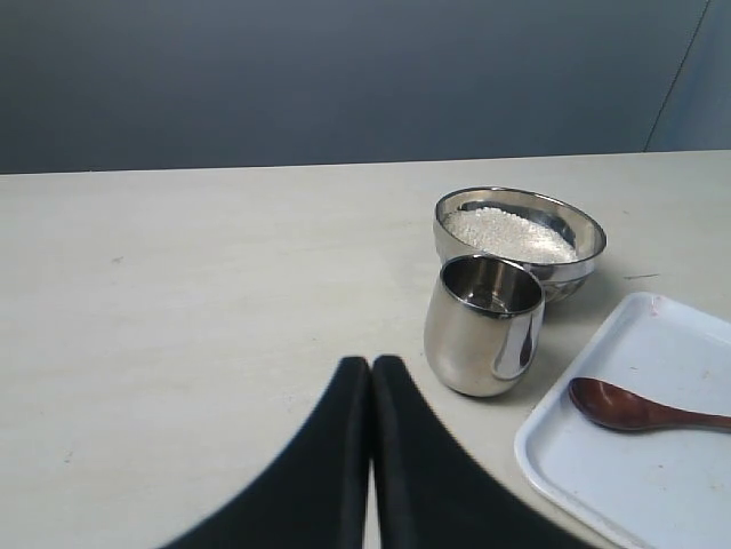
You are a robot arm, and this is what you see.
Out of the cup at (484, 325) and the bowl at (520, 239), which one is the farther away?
Looks like the bowl.
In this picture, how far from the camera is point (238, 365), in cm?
Approximately 32.6cm.
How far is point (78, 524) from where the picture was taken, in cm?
Somewhere near 23.7cm.
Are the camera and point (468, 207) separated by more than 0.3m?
Yes.
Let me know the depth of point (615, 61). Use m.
About 0.754m.
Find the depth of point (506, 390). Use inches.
Its depth is about 12.4in.
